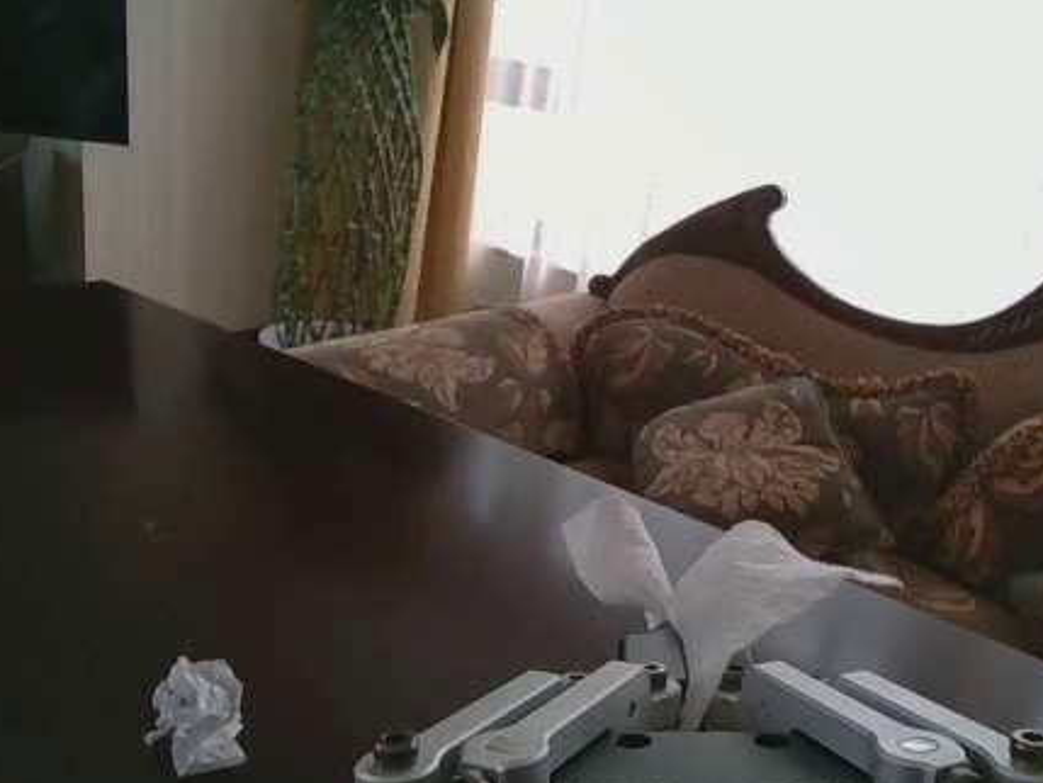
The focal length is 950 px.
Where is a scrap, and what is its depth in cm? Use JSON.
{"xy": [198, 713], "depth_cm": 34.1}
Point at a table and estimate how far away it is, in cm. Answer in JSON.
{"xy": [61, 502], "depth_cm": 49.2}
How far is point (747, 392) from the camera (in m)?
1.573
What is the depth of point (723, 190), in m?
2.378
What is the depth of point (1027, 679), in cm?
48.4
